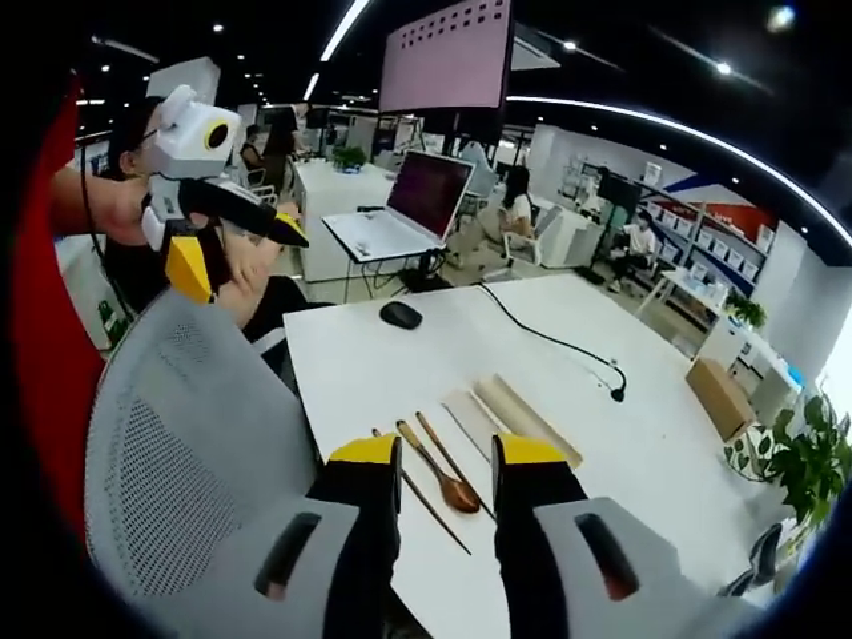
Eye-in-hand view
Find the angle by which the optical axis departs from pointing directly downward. about 56 deg
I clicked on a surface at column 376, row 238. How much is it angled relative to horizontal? about 3 deg
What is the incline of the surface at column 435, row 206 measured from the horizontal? about 76 deg
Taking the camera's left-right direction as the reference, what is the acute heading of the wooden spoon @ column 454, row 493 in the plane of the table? about 50 deg
